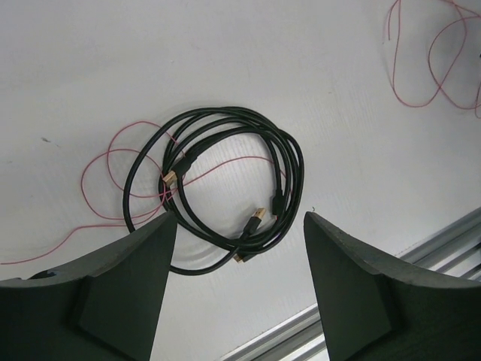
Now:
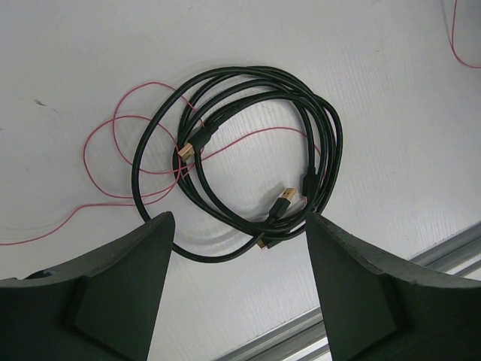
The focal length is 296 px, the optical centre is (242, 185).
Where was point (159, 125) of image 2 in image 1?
[147, 156]
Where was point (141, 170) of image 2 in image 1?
[131, 194]
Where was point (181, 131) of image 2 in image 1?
[165, 161]
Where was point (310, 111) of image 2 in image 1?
[275, 142]
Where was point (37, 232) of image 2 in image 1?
[37, 251]
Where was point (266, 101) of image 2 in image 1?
[238, 134]
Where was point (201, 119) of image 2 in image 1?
[182, 151]
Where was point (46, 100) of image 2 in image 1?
[51, 137]
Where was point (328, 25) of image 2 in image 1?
[287, 73]
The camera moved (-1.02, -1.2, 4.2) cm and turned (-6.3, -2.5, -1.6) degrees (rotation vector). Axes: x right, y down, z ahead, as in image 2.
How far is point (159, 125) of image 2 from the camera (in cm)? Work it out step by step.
In image 1: (147, 156)
Lens distortion: small
Corrected for the turn = (147, 156) rotated by (6.3, 2.5, 1.6) degrees = (161, 121)
Parallax in y = 121 - 125 = -4 px, too small to triangulate
Estimated depth: about 23.4 cm
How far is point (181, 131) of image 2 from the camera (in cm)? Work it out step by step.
In image 1: (165, 161)
Lens distortion: small
Corrected for the turn = (165, 161) rotated by (6.3, 2.5, 1.6) degrees = (179, 126)
Parallax in y = 126 - 131 = -5 px, too small to triangulate
Estimated depth: about 24.0 cm
